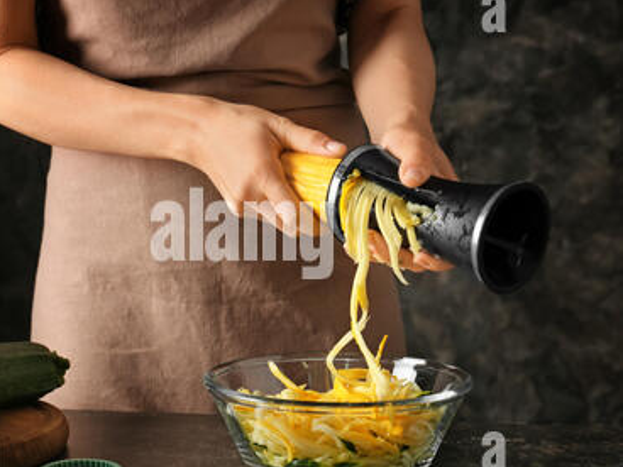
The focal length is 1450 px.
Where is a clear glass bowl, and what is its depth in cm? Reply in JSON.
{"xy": [336, 427], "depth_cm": 112.6}
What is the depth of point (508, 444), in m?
1.216
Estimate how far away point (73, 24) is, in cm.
149.7
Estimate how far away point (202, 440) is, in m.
1.245
